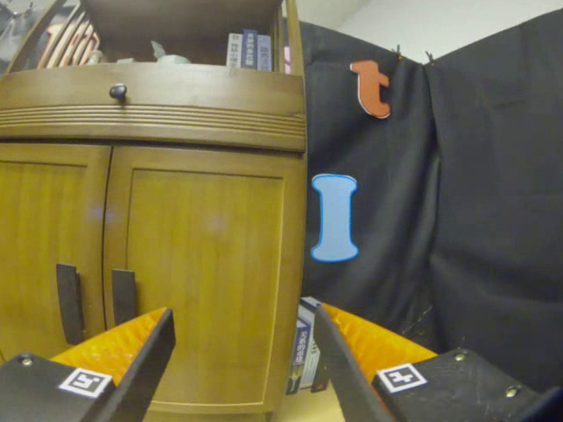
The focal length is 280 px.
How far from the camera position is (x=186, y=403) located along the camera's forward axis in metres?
0.348

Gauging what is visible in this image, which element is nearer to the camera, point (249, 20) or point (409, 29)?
point (249, 20)

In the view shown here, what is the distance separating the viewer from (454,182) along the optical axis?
2.957 feet

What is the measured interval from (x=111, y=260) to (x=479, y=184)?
1079mm

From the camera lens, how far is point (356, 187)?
2.920 ft

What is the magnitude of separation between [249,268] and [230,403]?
0.295 m

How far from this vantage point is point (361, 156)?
0.907 m

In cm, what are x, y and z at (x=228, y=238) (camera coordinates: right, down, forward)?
(-7.1, 4.2, 36.7)

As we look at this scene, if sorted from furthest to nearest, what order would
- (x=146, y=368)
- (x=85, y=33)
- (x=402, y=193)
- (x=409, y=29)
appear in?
1. (x=409, y=29)
2. (x=402, y=193)
3. (x=85, y=33)
4. (x=146, y=368)

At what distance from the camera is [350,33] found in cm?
186.6

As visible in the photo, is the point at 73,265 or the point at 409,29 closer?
the point at 73,265

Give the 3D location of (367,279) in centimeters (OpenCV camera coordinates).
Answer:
(29.1, 25.7, 86.3)

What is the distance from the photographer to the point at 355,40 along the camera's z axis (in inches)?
38.46

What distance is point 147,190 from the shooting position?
0.337 m

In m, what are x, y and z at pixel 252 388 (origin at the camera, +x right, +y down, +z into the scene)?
(-0.034, 0.342, 0.377)

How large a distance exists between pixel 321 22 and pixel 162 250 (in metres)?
2.694

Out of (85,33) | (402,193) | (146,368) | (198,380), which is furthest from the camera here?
(402,193)

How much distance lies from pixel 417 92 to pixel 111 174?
1.219m

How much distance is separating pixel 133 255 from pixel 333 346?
305 millimetres

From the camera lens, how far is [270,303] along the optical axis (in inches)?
15.02

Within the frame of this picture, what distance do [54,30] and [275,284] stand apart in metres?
0.906

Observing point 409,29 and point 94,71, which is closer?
point 94,71

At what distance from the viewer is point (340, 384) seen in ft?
0.321
